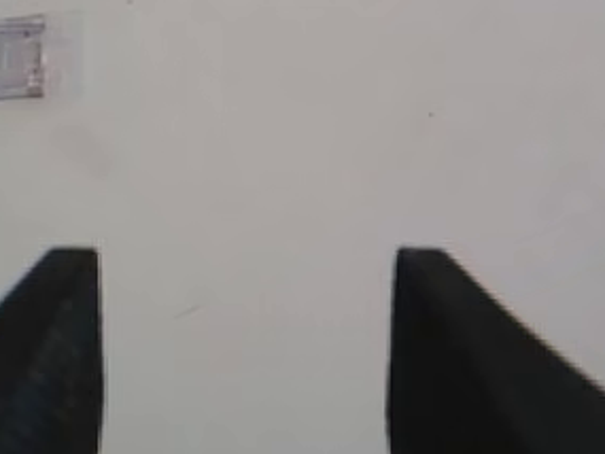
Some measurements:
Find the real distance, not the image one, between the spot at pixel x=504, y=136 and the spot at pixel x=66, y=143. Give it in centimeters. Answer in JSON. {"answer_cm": 16.3}
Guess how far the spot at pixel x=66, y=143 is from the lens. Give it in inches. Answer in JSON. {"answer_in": 14.8}
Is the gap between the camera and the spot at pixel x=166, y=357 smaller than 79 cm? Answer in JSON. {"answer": true}
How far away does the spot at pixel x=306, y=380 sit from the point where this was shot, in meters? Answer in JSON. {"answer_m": 0.338}
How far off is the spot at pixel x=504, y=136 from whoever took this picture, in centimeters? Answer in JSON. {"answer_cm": 39.1}
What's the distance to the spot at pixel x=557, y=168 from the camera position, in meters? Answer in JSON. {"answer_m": 0.386}
